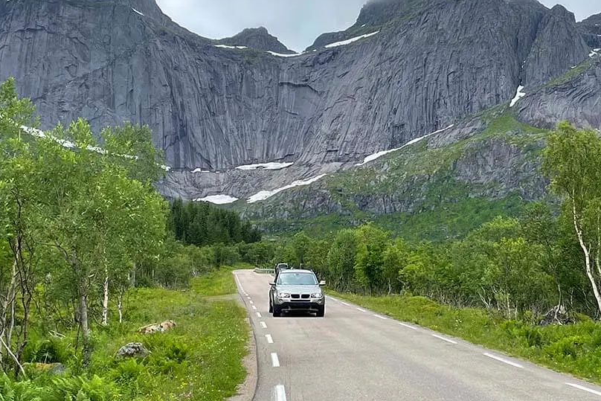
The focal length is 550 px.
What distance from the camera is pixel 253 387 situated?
35.7 feet

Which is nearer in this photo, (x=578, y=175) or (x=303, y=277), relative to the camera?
(x=578, y=175)

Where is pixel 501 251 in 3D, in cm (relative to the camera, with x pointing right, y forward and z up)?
(1401, 3728, -359)

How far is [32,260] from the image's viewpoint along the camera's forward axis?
1748 centimetres

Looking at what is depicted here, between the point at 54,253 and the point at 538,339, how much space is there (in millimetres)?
14811

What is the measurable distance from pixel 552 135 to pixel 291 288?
13.8 m

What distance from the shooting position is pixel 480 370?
1190 centimetres

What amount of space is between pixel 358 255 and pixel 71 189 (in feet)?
148

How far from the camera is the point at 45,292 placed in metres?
20.9

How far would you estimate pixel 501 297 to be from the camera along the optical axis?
45182 mm

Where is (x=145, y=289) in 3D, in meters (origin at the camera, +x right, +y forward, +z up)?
(-12.91, 48.27, -7.44)

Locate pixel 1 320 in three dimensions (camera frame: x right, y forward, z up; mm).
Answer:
(-9587, 19061, -3865)

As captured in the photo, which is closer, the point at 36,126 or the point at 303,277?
the point at 36,126

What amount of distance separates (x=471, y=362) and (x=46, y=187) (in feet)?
41.4

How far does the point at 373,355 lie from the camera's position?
14.3 meters

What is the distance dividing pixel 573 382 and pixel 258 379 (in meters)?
6.49

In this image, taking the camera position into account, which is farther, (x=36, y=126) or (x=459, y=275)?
(x=459, y=275)

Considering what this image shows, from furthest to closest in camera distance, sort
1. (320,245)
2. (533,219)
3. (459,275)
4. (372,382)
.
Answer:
(320,245)
(459,275)
(533,219)
(372,382)

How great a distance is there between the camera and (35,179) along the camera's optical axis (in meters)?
16.2

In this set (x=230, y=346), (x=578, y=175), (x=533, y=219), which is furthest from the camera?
(x=533, y=219)

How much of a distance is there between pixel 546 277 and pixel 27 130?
32804 millimetres

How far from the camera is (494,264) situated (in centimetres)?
3966

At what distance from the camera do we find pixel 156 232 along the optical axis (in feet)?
93.6
